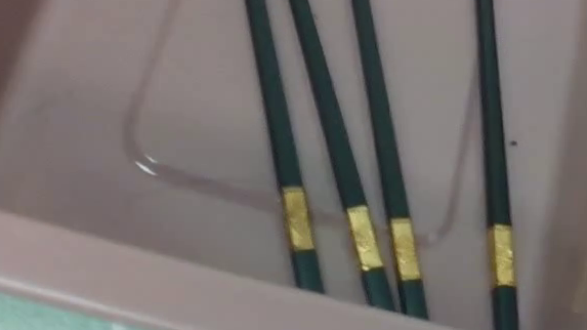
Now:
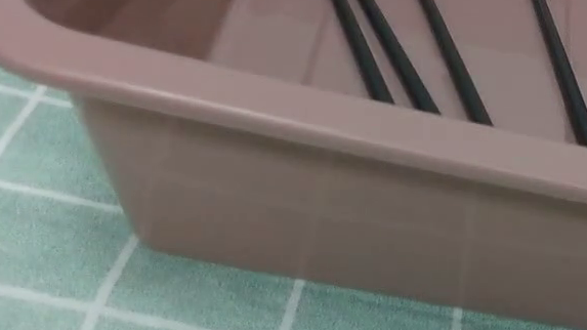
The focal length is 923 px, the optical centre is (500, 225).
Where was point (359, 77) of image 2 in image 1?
out of view
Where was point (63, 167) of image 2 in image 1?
out of view
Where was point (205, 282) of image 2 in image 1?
hidden
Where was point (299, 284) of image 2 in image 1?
hidden
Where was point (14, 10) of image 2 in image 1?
out of view
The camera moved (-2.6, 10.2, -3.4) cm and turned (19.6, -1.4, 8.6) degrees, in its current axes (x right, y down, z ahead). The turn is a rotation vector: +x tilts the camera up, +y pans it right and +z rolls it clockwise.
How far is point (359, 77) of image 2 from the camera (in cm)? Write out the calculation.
In image 1: out of view, so can't triangulate
Estimated depth: about 35.3 cm
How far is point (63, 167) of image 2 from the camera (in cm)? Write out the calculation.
In image 1: out of view, so can't triangulate
Estimated depth: about 28.6 cm
